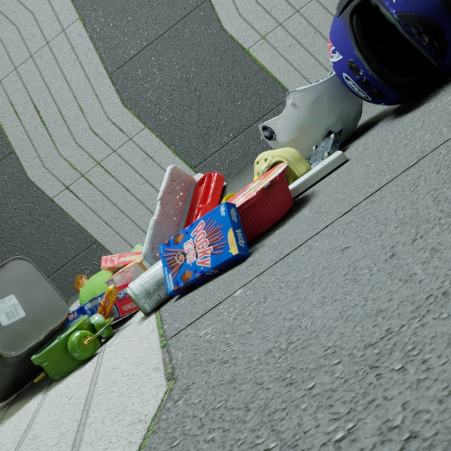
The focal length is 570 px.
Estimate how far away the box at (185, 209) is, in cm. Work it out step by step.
Opposite edges: (178, 166), (149, 264)
True size ~ 18.7 cm
Apparent size = sqrt((178 - 149)**2 + (264 - 166)**2) = 102 px
Depth = focal length * true size / apparent size = 570 * 18.7 / 102 = 104.5 cm
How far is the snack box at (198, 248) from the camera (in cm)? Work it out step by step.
Opposite edges: (163, 269), (242, 226)
True size ~ 13.6 cm
Apparent size = sqrt((242 - 163)**2 + (269 - 226)**2) = 90 px
Depth = focal length * true size / apparent size = 570 * 13.6 / 90 = 86.1 cm
